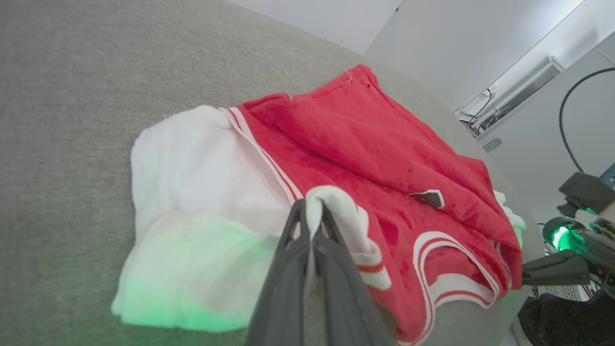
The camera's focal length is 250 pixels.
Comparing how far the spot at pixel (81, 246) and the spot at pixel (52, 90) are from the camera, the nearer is the spot at pixel (81, 246).
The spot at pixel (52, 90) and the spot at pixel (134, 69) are 4.0 centimetres apart.
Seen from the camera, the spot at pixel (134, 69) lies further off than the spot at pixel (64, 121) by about 3.2 centimetres.
